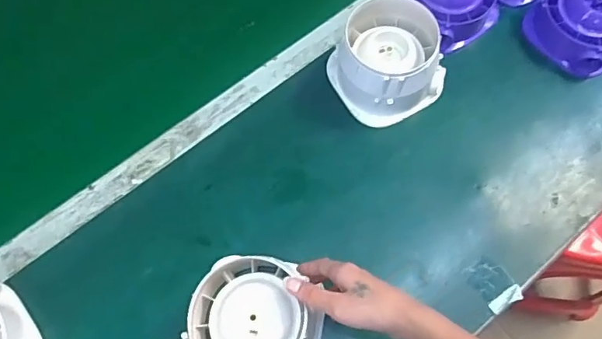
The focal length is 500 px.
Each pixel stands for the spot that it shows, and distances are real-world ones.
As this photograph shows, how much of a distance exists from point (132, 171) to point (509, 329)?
103.0cm

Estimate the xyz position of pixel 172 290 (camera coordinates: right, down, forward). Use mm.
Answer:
(-149, 141, 607)

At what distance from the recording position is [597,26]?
0.649 meters

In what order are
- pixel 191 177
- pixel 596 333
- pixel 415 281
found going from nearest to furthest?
1. pixel 415 281
2. pixel 191 177
3. pixel 596 333

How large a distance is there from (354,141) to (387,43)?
0.432 feet

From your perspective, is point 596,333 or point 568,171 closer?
point 568,171

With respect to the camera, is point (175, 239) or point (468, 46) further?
point (468, 46)

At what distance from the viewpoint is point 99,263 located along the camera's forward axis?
608mm

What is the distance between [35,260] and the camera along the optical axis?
618 mm

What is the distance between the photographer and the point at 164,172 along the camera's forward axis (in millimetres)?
652

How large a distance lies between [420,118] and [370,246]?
18.6 centimetres

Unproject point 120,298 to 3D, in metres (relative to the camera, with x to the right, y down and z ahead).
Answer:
(-0.206, 0.148, 0.599)

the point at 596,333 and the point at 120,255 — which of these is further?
the point at 596,333

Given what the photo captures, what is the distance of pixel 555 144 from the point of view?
0.640 m

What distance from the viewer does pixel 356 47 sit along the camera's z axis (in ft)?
2.111

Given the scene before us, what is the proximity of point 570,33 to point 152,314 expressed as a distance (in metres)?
0.646

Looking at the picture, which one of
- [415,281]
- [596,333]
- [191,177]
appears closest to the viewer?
[415,281]

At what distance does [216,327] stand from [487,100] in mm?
443

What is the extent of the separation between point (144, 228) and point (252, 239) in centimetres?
13.2

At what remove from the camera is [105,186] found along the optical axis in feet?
2.128

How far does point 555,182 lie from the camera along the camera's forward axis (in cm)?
61.1

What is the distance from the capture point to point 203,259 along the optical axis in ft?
2.032

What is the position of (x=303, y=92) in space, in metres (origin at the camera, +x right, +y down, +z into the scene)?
(0.004, -0.103, 0.669)
